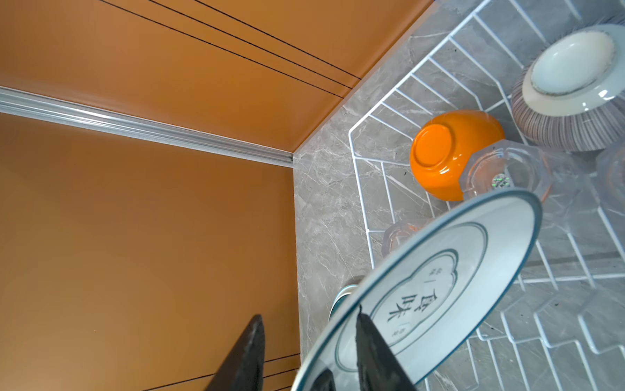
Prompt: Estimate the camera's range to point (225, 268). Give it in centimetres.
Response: The depth is 70.0cm.

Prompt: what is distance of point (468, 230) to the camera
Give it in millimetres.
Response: It's 123mm away.

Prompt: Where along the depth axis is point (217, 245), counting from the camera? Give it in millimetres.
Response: 708mm from the camera.

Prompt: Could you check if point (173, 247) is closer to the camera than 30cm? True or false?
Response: false

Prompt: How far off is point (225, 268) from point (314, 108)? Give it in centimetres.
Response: My estimate is 51.6cm.

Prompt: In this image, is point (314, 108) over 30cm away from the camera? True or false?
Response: true

